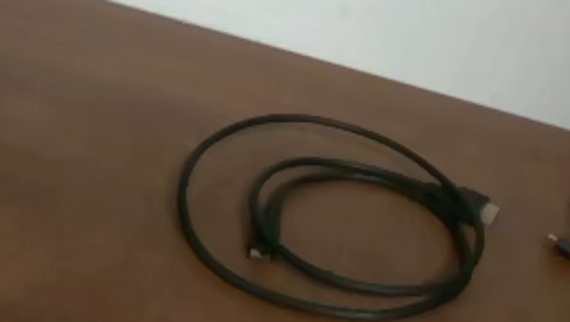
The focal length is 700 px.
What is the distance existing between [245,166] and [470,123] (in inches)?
8.64

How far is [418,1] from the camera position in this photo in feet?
1.926

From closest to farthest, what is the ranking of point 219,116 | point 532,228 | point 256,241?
point 256,241
point 532,228
point 219,116

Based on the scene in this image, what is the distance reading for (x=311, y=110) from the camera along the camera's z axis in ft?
1.802

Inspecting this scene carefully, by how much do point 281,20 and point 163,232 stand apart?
294 mm

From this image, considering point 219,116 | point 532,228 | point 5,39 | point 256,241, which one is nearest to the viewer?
point 256,241

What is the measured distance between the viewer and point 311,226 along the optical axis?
0.424m

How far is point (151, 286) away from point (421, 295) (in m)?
0.147

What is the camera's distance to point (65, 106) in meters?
0.489

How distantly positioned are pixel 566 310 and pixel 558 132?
24.5cm

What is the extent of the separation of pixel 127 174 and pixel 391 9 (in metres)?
0.286

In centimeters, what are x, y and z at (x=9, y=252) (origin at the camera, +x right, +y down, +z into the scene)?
(-13.9, 4.6, 36.0)

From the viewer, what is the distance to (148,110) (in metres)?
0.504

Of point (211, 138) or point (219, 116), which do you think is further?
point (219, 116)

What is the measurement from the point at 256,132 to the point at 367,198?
0.100 metres

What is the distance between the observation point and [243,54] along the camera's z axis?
61.6 centimetres

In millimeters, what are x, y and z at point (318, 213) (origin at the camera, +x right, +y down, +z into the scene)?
(21, 32, 435)

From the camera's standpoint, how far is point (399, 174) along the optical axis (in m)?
0.475

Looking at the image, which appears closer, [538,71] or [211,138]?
[211,138]

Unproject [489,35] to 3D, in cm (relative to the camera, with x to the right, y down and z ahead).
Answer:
(17.6, -10.8, 58.6)

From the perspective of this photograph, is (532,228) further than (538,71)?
No

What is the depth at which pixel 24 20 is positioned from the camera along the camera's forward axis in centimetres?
59.6

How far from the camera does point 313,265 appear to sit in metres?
0.383
